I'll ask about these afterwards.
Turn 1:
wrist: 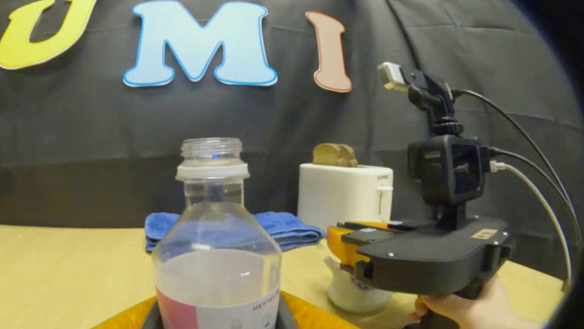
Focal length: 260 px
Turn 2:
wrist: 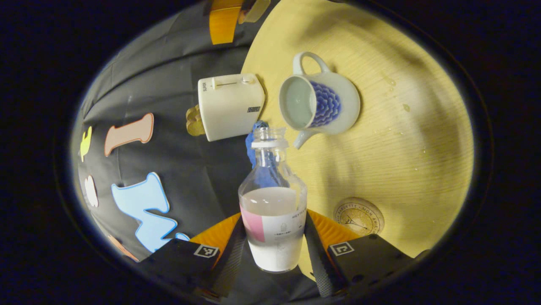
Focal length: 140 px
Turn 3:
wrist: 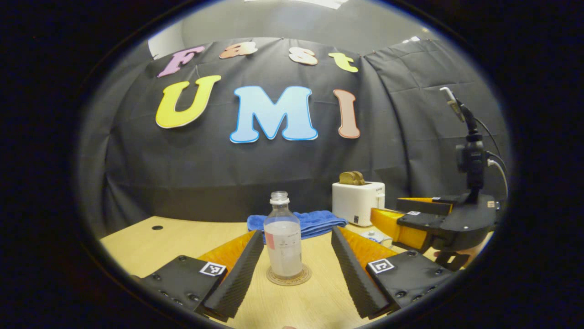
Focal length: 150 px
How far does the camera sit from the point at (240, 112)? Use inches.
About 22.3 inches
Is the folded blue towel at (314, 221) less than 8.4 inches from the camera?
Nope
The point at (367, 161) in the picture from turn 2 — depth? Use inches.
About 5.6 inches
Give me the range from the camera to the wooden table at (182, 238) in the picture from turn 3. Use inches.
About 14.6 inches
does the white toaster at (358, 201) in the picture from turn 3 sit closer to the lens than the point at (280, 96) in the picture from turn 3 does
Yep
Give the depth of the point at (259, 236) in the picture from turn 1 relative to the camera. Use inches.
About 4.2 inches
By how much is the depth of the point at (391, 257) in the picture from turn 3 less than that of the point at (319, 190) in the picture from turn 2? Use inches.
7.0 inches
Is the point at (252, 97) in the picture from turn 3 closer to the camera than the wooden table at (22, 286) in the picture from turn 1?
Nope
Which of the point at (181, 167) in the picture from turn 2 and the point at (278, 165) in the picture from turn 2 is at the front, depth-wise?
The point at (278, 165) in the picture from turn 2
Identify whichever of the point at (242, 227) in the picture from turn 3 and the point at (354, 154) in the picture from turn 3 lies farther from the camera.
The point at (354, 154) in the picture from turn 3
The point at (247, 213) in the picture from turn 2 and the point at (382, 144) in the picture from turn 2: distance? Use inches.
About 6.5 inches
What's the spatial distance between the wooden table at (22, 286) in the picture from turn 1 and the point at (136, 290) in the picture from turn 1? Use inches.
About 7.2 inches
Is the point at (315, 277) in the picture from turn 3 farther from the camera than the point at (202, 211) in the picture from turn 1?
Yep
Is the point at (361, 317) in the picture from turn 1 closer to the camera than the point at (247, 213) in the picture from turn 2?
Nope
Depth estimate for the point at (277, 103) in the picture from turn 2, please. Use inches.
About 11.1 inches
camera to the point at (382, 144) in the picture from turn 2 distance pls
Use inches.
About 4.6 inches
